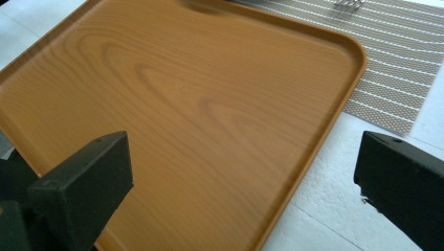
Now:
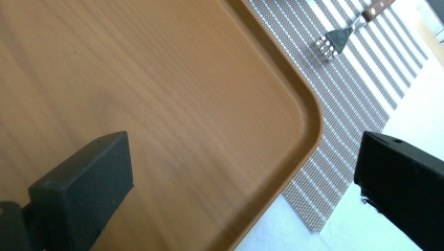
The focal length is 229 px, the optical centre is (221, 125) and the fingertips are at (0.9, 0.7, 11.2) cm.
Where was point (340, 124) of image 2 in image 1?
[391, 44]
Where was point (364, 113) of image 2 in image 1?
[422, 24]
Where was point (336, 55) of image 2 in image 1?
[364, 1]
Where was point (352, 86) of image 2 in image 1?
[395, 12]
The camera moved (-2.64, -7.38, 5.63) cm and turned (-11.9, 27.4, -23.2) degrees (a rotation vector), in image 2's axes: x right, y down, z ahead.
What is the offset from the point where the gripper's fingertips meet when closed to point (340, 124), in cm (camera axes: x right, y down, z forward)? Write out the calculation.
Match in image 1: (391, 44)
Lens distortion: small
With the camera's turn undone = (391, 44) rotated by (11.9, -27.4, 23.2) degrees = (288, 56)
Disparity in y = 56 − 124 = -68 px
Pixels from centre = 56 − 125 = -69 px
Depth = (focal length × move down − pixels from centre × move ahead) ÷ disparity = (229 × (-7.38) − (-69) × 5.63) ÷ (-68) = (-1690.02 − (-388.47)) ÷ (-68) = -1301.55 ÷ (-68) = 19.1 cm
Right of the camera = (x − centre x) × depth ÷ focal length = (340 − 221) × 19.1 ÷ 229 = 9.9 cm
Down from the camera = (y − centre y) × depth ÷ focal length = (124 − 125) × 19.1 ÷ 229 = -0.1 cm
Offset = (right, down, depth) − fingertips = (9.9, -0.1, 19.1) − (0.9, 0.7, 11.2) = (9.0, -0.8, 7.9) cm
Between the fingers? no
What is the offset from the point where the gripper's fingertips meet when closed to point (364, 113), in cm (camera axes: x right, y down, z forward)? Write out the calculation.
Match in image 1: (422, 24)
Lens distortion: small
With the camera's turn undone = (422, 24) rotated by (11.9, -27.4, 23.2) degrees = (312, 53)
Disparity in y = 53 − 113 = -60 px
Pixels from centre = 53 − 125 = -72 px
Depth = (focal length × move down − pixels from centre × move ahead) ÷ disparity = (229 × (-7.38) − (-72) × 5.63) ÷ (-60) = (-1690.02 − (-405.36)) ÷ (-60) = -1284.66 ÷ (-60) = 21.4 cm
Right of the camera ≈ 13.6 cm
Down from the camera ≈ -1.1 cm
Offset = (right, down, depth) − fingertips = (13.6, -1.1, 21.4) − (0.9, 0.7, 11.2) = (12.7, -1.8, 10.2) cm
Between the fingers? no
